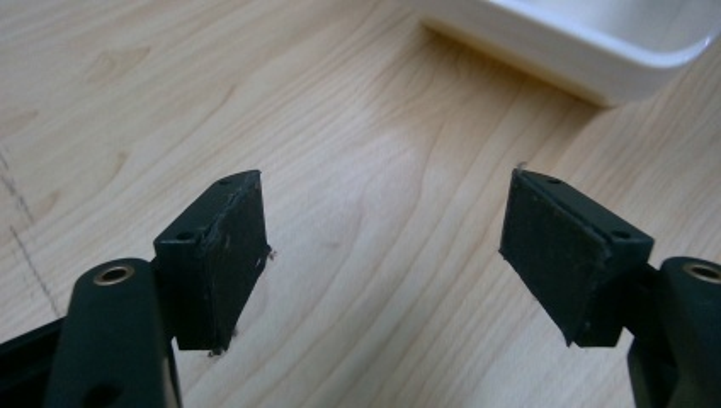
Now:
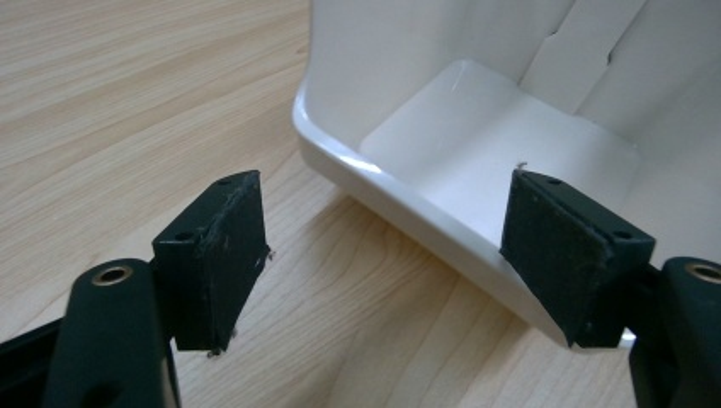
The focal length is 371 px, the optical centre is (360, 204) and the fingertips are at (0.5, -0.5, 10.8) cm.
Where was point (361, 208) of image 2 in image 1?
[441, 39]
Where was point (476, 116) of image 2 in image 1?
out of view
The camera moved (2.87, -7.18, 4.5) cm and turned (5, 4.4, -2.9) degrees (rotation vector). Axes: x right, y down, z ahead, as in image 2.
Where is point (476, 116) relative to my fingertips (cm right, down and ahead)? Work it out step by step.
Match in image 1: out of view, so can't triangulate
Estimated depth ≈ 21.4 cm
Right of the camera = (x − centre x) × depth / focal length = (476 − 360) × 21.4 / 371 = 6.7 cm
Down from the camera = (y − centre y) × depth / focal length = (116 − 204) × 21.4 / 371 = -5.1 cm
From the fingertips = (right, down, depth) − fingertips = (6.7, -5.1, 21.4) − (0.5, -0.5, 10.8) = (6.2, -4.6, 10.6) cm
Would closing now pinch that exact spot? no
